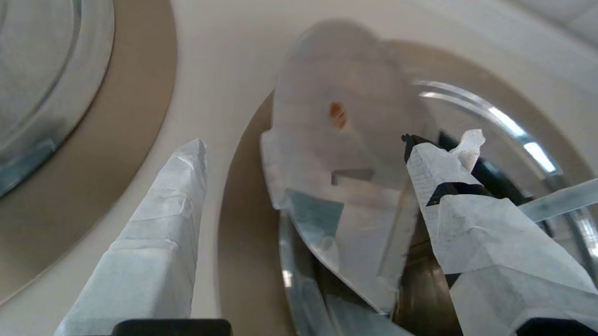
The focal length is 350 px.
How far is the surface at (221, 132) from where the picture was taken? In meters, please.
Roughly 0.189 m from the viewpoint.
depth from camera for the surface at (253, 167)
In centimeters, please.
Maybe 18.2 cm.
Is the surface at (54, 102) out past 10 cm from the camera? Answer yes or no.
yes
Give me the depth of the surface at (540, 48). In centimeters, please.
Somewhere near 31.3 cm.
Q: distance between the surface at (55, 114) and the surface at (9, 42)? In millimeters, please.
About 46 mm, straight-line.
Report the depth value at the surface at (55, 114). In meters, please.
Its depth is about 0.161 m.
